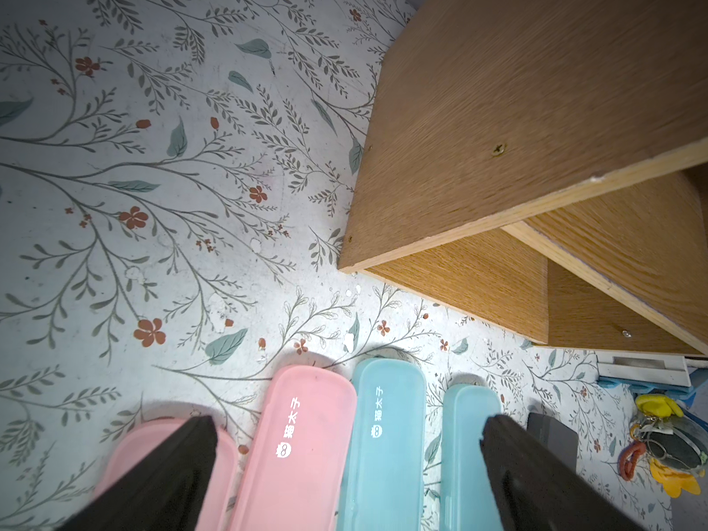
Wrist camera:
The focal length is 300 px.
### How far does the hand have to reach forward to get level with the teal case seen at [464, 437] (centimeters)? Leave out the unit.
13

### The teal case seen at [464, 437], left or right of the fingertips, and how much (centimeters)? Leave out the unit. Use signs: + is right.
11

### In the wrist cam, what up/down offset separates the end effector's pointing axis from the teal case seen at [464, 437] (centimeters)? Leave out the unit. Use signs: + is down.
20

